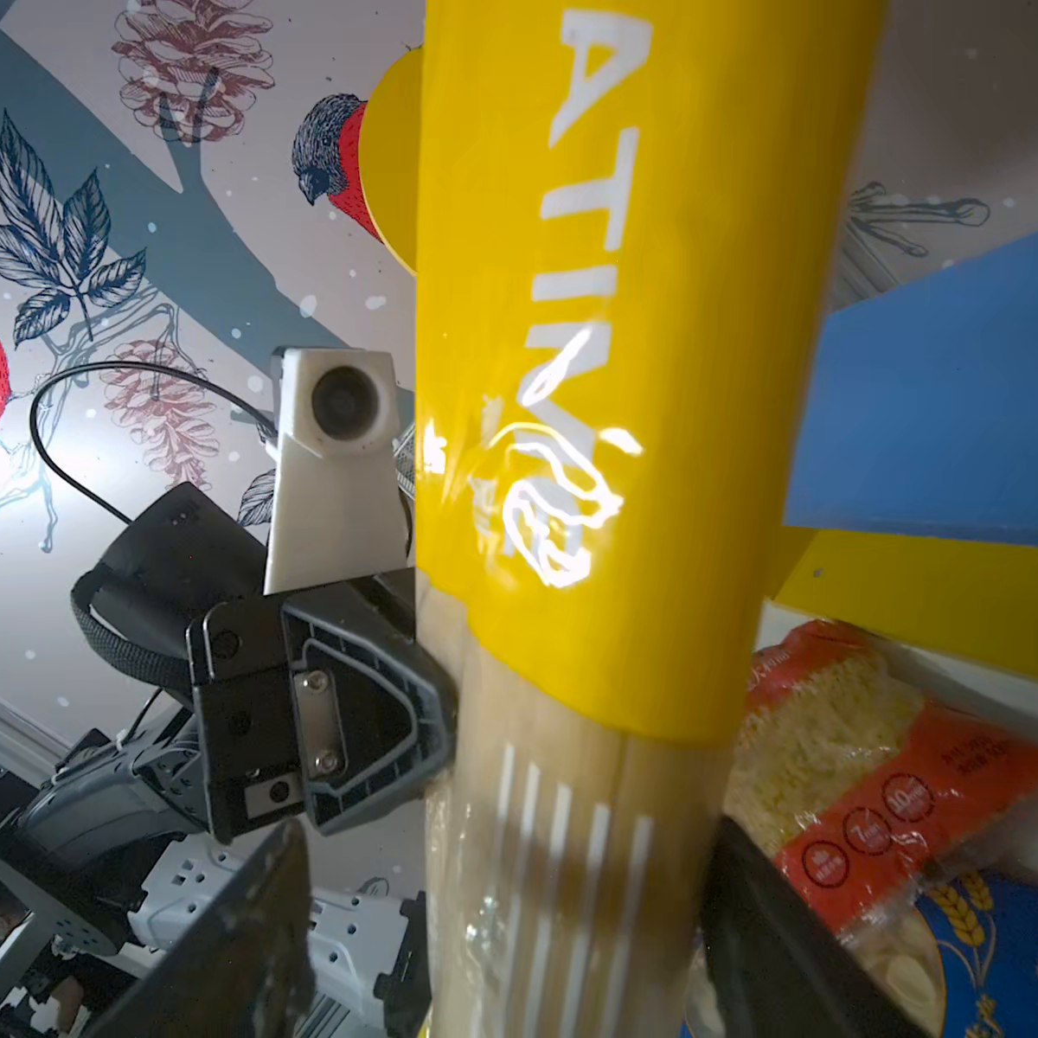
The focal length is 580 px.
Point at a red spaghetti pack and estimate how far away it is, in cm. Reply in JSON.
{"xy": [868, 776], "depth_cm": 31.3}
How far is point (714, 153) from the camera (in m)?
0.06
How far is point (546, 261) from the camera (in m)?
0.08
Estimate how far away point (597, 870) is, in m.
0.08
